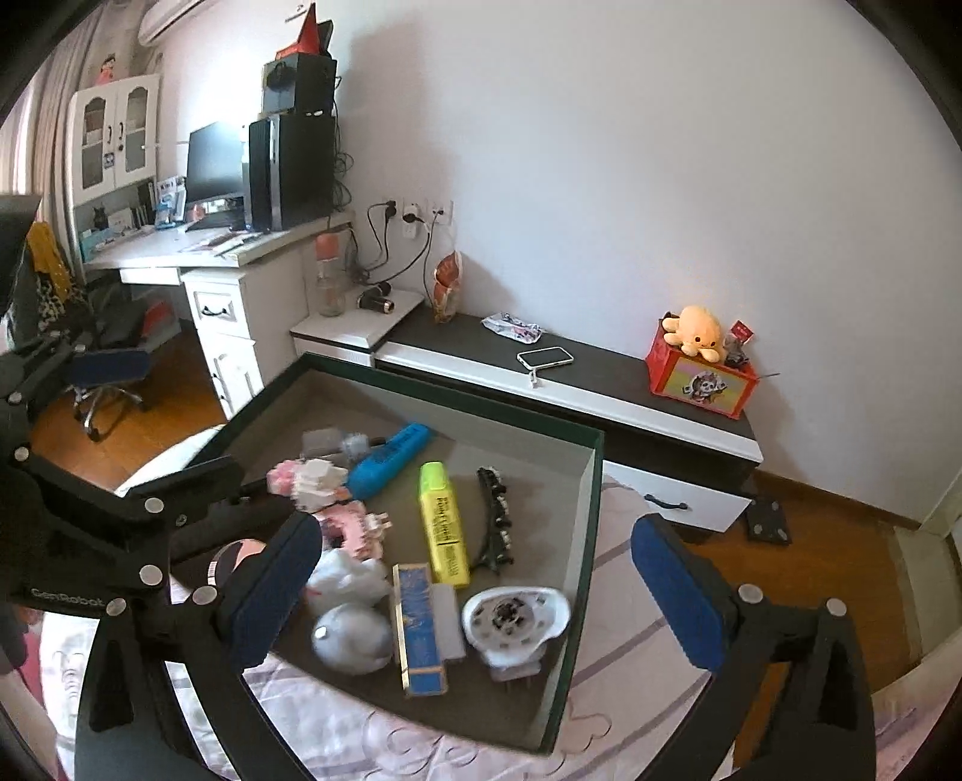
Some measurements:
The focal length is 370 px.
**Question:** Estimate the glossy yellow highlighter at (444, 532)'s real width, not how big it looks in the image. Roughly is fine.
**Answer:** Approximately 26 millimetres.

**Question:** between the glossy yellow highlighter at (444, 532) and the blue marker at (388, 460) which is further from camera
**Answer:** The blue marker.

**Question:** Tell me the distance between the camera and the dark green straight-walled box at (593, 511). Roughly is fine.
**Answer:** Approximately 229 millimetres.

